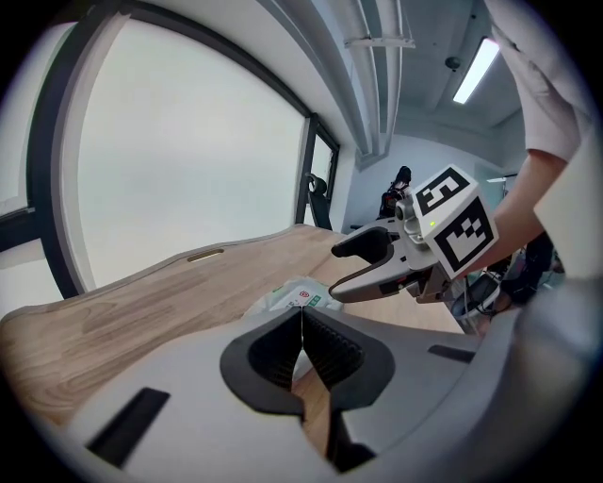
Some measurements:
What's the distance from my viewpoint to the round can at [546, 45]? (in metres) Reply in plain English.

The camera can't see the round can from here.

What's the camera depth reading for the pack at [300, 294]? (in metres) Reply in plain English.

About 0.234 m from the camera.

